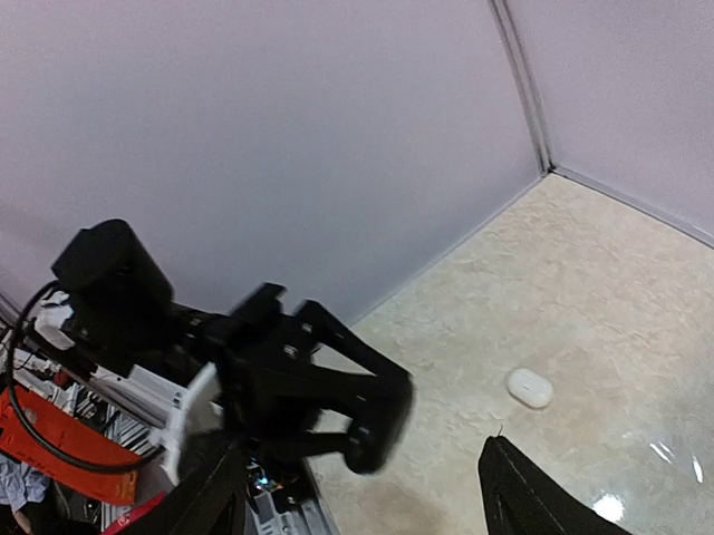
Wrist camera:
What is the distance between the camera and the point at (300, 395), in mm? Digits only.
184

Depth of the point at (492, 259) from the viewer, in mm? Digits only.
653

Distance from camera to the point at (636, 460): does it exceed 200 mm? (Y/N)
Y.

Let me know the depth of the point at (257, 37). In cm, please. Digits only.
45.8

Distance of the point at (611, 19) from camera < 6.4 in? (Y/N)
N.

